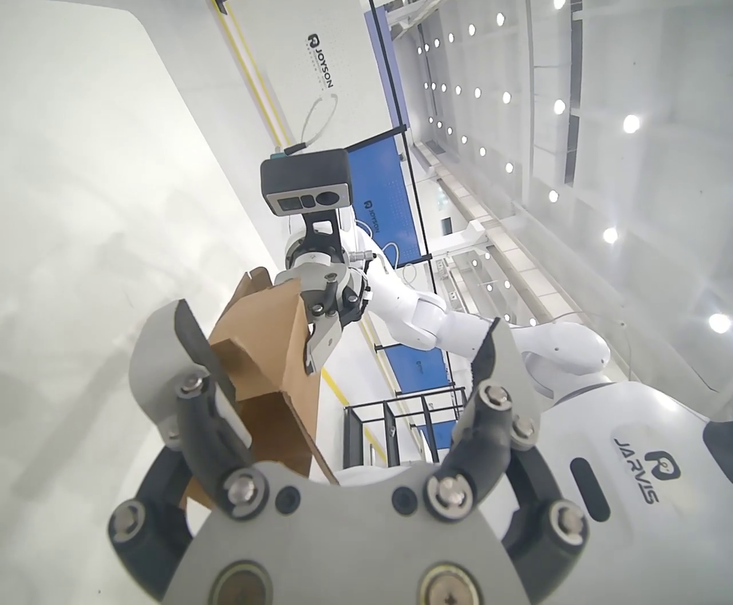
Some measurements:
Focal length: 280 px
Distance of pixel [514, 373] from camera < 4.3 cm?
No.
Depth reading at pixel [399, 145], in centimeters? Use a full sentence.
Measured from the camera, pixel [399, 145] is 291 cm away.
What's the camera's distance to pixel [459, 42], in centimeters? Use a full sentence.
The camera sees pixel [459, 42] at a depth of 520 cm.
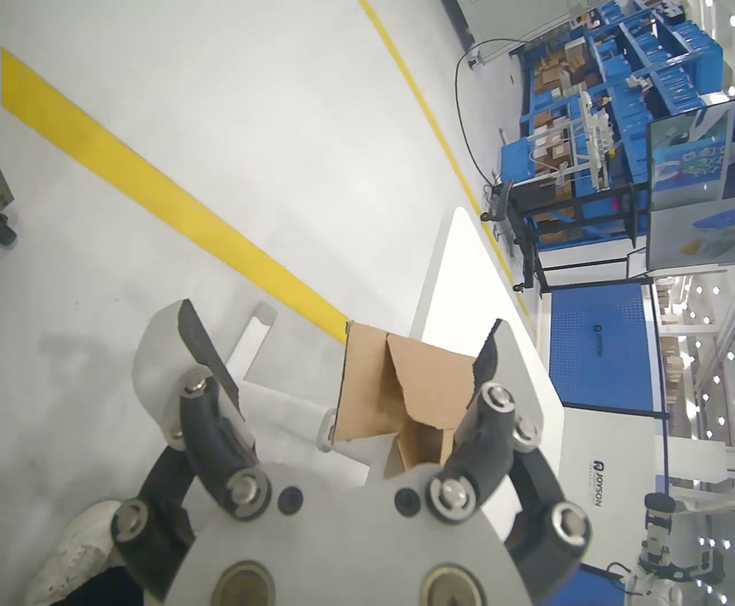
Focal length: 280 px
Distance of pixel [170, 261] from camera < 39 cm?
No.
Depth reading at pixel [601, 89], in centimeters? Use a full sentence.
Measured from the camera, pixel [601, 89] is 289 cm away.
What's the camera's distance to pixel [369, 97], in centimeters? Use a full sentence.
The camera sees pixel [369, 97] at a depth of 124 cm.
